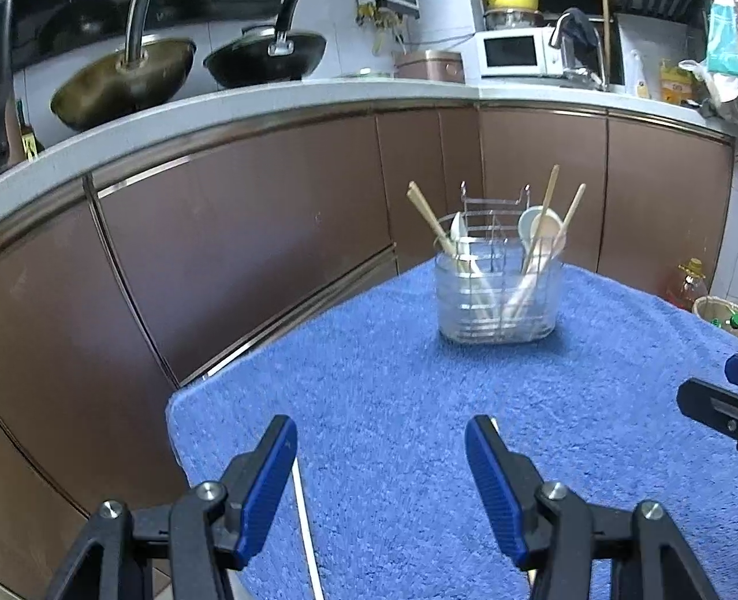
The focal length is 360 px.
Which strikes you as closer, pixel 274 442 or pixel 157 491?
pixel 274 442

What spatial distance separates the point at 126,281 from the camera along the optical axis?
37.2 centimetres

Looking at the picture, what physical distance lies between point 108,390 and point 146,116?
0.353 meters

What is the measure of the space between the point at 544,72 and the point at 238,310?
1591 millimetres

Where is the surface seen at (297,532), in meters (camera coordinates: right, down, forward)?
(-0.057, 0.176, 0.223)

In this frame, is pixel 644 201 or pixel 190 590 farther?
pixel 644 201

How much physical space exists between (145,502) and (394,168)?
82.3 centimetres

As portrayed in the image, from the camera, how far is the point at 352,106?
618 millimetres

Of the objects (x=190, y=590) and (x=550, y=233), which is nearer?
(x=190, y=590)

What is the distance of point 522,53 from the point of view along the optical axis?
4.026 ft

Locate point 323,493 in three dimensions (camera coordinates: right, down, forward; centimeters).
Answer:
(-3.9, 15.6, 25.4)

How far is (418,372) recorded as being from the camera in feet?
1.217

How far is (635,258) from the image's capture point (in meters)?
0.942

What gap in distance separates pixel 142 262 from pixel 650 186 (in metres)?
1.276

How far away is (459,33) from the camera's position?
1358 mm

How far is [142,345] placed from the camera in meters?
0.403

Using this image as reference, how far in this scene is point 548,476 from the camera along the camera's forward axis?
23.3 cm

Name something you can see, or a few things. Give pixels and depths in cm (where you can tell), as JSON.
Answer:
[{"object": "blue towel", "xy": [416, 401], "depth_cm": 33.4}, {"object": "white counter", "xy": [271, 107], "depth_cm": 47.6}, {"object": "microwave", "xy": [511, 52], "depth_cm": 125.8}, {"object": "clear utensil holder", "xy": [498, 294]}]
